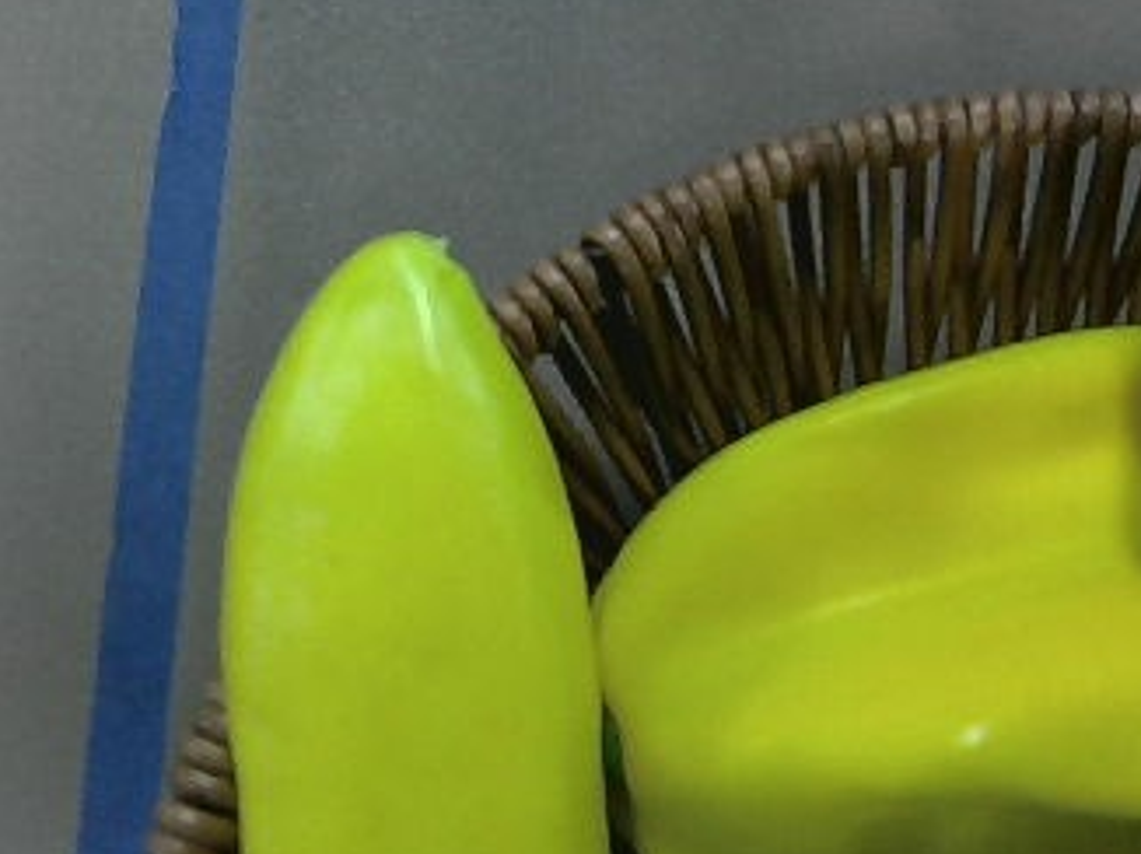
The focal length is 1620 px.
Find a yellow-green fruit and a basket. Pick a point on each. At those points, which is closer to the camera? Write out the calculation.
Yellow-green fruit: pixel (407, 596), depth ≈ 15.0 cm
Basket: pixel (897, 239), depth ≈ 20.8 cm
Depths: 15.0 < 20.8
Closer to the camera: yellow-green fruit
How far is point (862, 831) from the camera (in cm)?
15.3
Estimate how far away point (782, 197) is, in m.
0.199
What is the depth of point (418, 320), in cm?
15.9
